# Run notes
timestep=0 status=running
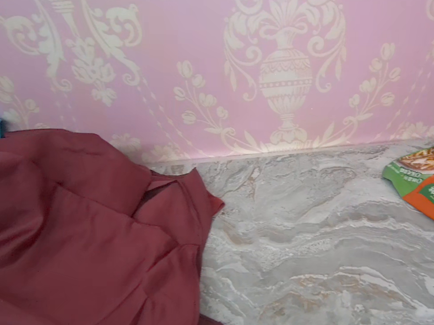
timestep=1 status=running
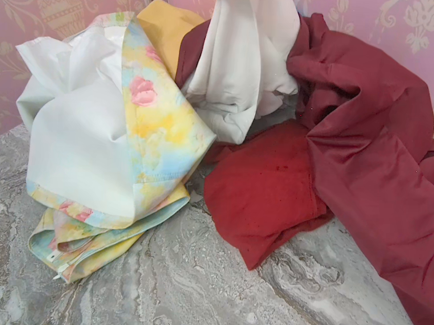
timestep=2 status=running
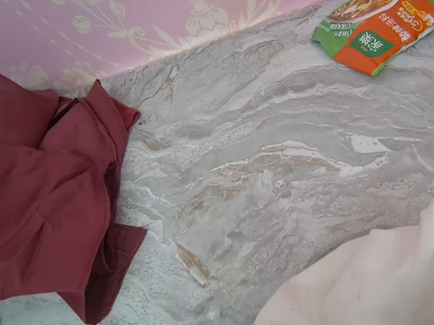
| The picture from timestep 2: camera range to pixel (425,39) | 303 mm |
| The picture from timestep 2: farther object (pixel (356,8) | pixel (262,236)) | pixel (356,8) |
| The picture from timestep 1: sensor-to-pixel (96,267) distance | 383 mm |
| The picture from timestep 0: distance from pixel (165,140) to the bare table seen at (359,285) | 372 mm |
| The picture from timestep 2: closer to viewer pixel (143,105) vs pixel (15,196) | pixel (15,196) |
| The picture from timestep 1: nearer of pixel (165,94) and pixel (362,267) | pixel (362,267) |
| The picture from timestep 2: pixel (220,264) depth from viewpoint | 256 mm |
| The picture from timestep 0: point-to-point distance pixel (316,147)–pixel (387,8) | 224 mm |
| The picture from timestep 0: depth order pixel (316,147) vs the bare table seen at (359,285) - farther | pixel (316,147) |
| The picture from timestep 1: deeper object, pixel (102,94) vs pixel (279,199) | pixel (102,94) |
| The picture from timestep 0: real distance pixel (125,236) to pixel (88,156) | 108 mm |
